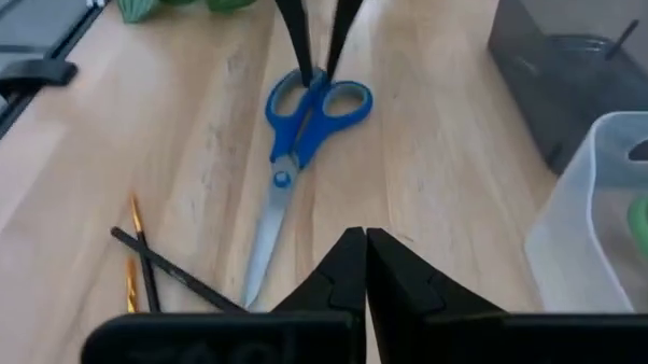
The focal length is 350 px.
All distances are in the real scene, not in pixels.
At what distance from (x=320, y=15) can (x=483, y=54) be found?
166mm

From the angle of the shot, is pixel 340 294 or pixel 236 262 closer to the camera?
pixel 340 294

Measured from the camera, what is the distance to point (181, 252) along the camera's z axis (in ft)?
0.651

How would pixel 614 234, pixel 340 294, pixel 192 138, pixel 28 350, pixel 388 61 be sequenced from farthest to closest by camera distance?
pixel 388 61
pixel 192 138
pixel 614 234
pixel 28 350
pixel 340 294

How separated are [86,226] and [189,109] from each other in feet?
0.367

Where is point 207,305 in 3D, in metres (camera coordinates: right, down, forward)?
(-0.061, 0.064, 0.180)

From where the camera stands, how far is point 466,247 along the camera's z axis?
19.8 cm

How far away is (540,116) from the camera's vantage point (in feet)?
0.794

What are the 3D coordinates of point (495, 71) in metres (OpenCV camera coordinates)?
(0.150, -0.096, 0.296)

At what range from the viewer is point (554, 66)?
0.231 m

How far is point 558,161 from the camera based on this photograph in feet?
0.736

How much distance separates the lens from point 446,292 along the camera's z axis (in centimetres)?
6.4

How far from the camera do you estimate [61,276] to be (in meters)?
0.191

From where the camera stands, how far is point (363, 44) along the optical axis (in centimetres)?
32.3

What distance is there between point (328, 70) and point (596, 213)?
195 mm

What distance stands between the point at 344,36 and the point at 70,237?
211 millimetres

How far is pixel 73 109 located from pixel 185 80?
8.9cm

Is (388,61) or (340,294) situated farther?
(388,61)

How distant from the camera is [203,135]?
0.837 feet

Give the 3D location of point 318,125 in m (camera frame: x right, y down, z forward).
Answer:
(-0.004, -0.041, 0.251)

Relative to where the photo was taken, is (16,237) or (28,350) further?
(16,237)

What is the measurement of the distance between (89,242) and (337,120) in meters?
0.176

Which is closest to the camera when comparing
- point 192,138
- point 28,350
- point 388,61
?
point 28,350
